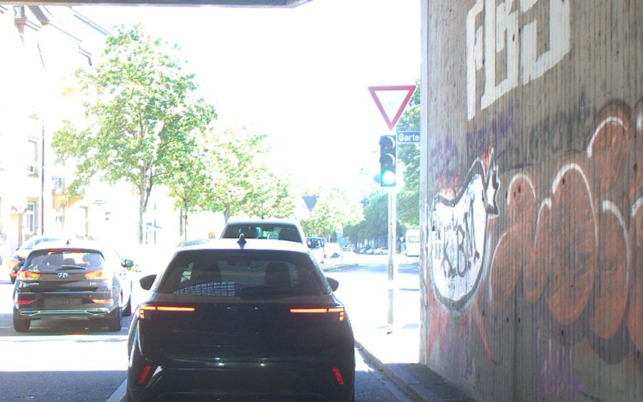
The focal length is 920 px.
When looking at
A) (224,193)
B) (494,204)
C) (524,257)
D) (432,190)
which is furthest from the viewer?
(224,193)

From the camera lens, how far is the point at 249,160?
72709 mm

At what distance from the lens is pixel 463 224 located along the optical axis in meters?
9.58

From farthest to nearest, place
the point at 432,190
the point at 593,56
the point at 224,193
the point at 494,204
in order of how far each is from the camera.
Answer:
1. the point at 224,193
2. the point at 432,190
3. the point at 494,204
4. the point at 593,56

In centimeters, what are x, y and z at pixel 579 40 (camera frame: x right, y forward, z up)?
(173, 638, 102)

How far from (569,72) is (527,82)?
0.90 m

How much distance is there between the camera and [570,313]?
649 cm

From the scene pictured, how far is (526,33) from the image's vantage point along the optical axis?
7521mm

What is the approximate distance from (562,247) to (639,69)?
1.57 metres

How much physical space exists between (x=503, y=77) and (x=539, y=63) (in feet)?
3.22

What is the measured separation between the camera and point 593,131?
609cm

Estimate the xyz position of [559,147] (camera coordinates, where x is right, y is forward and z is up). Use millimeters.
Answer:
(1698, 6733, 362)

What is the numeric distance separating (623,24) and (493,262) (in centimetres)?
320

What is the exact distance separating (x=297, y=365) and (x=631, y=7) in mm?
3080

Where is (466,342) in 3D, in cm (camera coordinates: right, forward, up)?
(146, 937, -137)

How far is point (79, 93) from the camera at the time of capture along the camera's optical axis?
52469mm

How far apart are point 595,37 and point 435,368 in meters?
5.47

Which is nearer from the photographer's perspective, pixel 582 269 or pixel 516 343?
pixel 582 269

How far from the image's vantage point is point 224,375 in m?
6.42

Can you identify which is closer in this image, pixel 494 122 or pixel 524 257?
pixel 524 257

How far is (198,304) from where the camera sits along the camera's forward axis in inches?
251

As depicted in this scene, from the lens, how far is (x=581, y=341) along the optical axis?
20.5 feet
